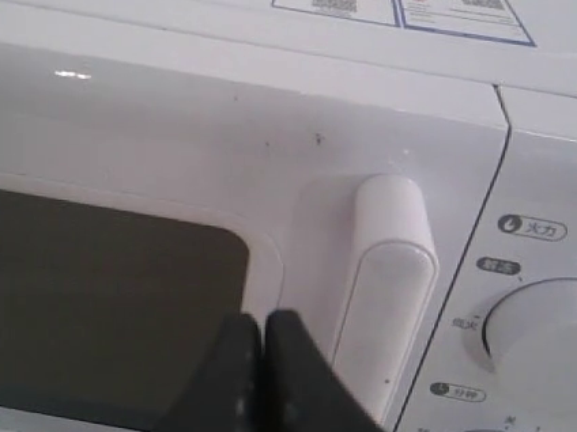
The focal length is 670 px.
How far into the scene is the spot at (202,417), counting from the camera? Reply in plain English.
About 8.3 cm.

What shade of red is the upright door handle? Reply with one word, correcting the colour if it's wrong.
White

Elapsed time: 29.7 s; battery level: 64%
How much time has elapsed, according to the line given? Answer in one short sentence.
The elapsed time is 29.7 s.

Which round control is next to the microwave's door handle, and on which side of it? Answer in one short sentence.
The dial is to the right of the door handle.

between the dial at (559,338) and the handle at (389,277) which is further from camera
Reply in plain English.
It would be the dial.

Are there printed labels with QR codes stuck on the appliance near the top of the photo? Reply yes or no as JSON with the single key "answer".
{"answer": "yes"}

What's the spatial distance between the spot at (483,50) and the spot at (202,417)? Reply in plain English.
About 17.5 cm.

